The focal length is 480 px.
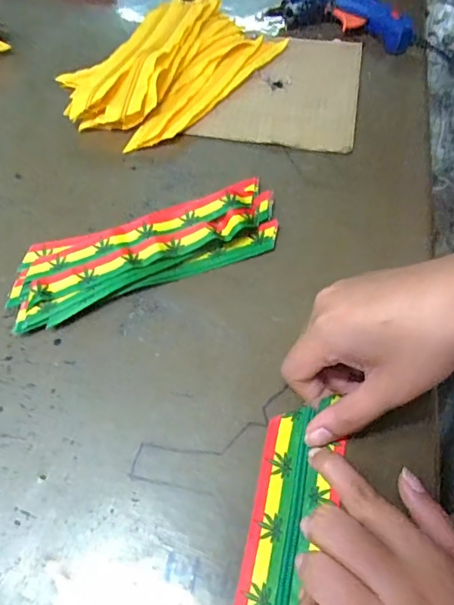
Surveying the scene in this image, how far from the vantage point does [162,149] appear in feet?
1.348

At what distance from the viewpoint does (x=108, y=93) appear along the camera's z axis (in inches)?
16.32

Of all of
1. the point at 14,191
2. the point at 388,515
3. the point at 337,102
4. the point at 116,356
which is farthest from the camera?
the point at 337,102

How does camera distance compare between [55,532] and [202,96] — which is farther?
[202,96]

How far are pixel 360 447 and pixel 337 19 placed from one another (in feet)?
1.444

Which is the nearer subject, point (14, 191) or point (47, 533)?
point (47, 533)

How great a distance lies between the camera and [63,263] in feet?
1.108

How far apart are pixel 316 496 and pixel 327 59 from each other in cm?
41.0

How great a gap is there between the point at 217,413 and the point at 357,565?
4.47 inches

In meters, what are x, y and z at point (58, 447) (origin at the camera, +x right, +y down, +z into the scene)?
(-0.098, 0.085, 0.282)

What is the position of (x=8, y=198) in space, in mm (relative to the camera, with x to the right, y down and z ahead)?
(-176, -84, 385)

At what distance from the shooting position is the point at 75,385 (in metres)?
0.302

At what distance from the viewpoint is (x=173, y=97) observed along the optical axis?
0.436 m

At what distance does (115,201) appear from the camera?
0.382 meters

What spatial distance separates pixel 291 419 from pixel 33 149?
316mm

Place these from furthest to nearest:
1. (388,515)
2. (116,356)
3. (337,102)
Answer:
1. (337,102)
2. (116,356)
3. (388,515)

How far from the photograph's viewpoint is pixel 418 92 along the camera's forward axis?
449 mm

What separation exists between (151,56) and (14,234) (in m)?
0.203

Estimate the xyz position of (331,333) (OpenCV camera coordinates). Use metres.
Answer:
(0.054, 0.016, 0.250)

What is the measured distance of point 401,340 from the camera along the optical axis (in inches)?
9.46

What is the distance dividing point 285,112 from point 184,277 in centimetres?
19.5

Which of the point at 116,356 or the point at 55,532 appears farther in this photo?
the point at 116,356

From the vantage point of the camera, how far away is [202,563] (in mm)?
249
